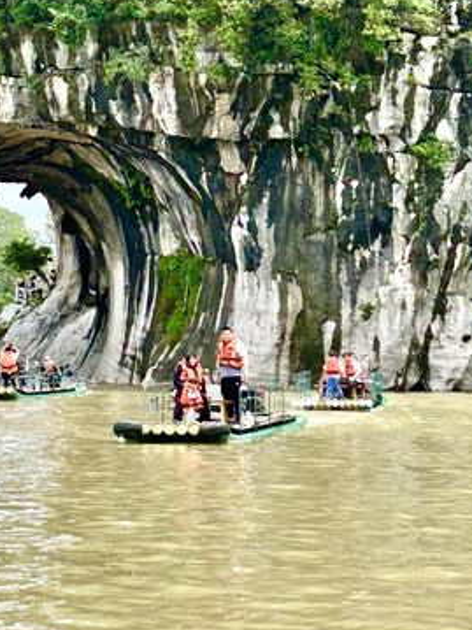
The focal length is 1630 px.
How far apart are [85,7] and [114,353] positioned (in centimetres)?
1046

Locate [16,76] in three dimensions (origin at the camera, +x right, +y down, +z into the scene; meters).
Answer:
(-5.52, -5.99, 40.62)

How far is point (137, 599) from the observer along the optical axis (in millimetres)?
9671

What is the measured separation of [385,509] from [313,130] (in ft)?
88.9

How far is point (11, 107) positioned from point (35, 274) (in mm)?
24332

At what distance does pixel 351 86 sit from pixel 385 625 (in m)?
31.9

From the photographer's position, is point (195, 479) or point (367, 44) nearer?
point (195, 479)

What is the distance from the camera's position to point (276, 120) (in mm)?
40597

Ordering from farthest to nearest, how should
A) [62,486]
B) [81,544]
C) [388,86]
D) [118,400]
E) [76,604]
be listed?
1. [388,86]
2. [118,400]
3. [62,486]
4. [81,544]
5. [76,604]

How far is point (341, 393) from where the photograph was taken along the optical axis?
31.2 metres

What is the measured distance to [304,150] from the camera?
134ft

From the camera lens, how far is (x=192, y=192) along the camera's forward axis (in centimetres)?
4204

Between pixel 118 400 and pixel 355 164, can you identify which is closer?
pixel 118 400

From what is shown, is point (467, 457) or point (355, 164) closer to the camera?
point (467, 457)

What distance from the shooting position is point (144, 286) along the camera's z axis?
44806 mm

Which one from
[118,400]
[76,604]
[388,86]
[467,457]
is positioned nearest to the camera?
[76,604]

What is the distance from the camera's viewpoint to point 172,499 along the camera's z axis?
49.4ft

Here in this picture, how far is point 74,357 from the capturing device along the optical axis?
49.8 metres

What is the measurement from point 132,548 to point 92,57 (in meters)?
29.7

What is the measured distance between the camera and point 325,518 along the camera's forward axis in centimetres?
1357

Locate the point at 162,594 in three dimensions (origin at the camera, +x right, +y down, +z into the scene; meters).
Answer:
(-0.44, 1.65, 9.88)

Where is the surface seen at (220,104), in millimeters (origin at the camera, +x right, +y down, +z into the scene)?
(-386, -5241, 40495)

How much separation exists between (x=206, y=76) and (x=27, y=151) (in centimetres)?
796
